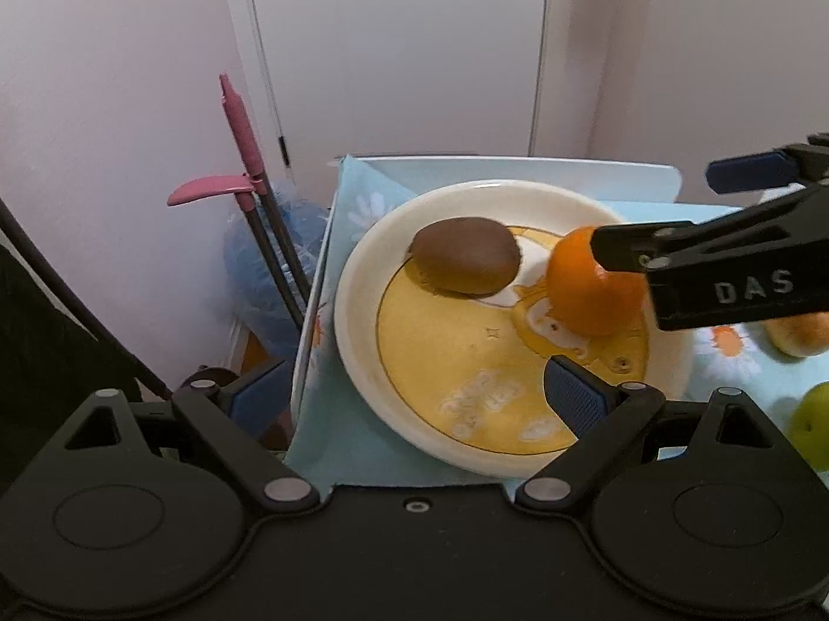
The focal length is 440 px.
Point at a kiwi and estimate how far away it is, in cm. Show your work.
Position in the image: (464, 255)
Edge pixels: (412, 256), (520, 256)
Size in pixels = 520 − 412 = 108 px
Physical size ≈ 6.4 cm
Depth = focal length × physical size ÷ size in pixels = 440 × 6.4 ÷ 108 = 26.1 cm
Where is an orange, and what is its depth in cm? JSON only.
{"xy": [592, 300], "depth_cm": 22.4}
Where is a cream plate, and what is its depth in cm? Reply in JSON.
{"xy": [517, 204], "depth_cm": 29.9}
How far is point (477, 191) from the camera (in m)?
0.295
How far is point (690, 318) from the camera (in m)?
0.104
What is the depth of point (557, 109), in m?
1.181
